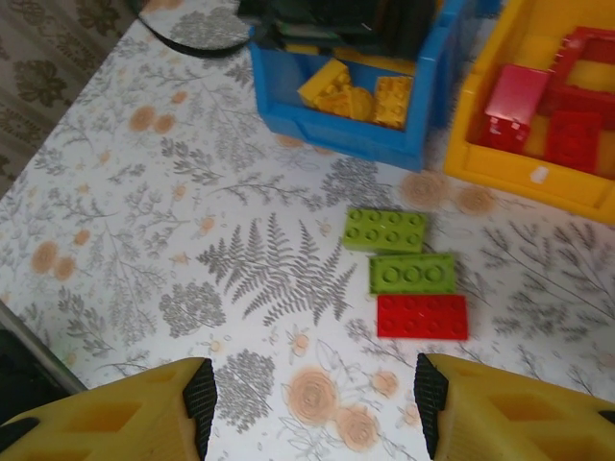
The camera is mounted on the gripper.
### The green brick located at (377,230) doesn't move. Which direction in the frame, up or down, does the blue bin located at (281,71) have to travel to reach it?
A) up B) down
B)

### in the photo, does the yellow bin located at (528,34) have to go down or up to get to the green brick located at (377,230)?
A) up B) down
B)

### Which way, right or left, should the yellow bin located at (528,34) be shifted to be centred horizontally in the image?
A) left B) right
A)

